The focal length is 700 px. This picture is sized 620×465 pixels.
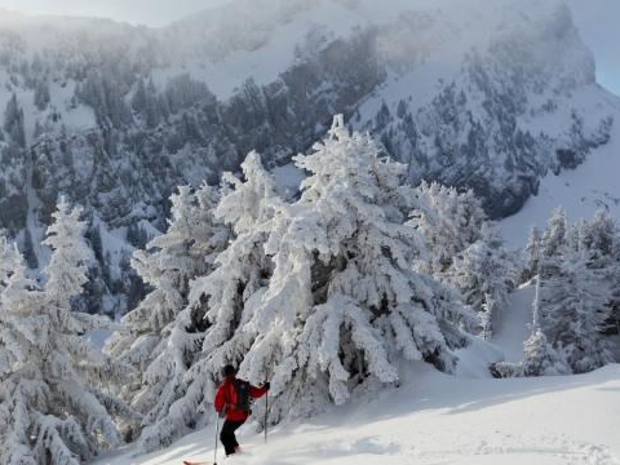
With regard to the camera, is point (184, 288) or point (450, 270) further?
point (450, 270)

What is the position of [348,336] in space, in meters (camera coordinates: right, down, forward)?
(0.85, 2.34, 15.70)

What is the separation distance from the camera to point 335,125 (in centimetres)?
1724

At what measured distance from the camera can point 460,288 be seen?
59.5 m

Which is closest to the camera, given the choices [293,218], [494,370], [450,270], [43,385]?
[293,218]

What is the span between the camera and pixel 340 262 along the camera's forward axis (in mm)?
16118

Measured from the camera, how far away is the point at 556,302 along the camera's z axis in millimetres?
53690

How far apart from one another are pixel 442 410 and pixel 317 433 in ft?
8.20

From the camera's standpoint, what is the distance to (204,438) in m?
17.0

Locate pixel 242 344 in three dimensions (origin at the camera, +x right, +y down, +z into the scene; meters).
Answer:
(-1.82, 3.00, 18.60)

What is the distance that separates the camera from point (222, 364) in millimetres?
19122

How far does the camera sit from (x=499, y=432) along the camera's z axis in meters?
11.1

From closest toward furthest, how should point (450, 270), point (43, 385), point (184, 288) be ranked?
point (43, 385) < point (184, 288) < point (450, 270)

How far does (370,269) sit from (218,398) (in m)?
4.83

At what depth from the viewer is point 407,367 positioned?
52.5 feet

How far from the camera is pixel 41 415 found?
18.7m

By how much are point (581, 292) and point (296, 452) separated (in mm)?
41965

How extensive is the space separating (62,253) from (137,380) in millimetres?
5289

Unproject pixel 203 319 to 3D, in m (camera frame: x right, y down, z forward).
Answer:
(-3.59, 2.94, 23.27)

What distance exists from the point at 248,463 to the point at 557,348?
126 ft

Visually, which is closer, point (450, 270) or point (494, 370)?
point (494, 370)

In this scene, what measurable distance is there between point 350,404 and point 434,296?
349cm

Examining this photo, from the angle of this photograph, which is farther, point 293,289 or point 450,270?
point 450,270
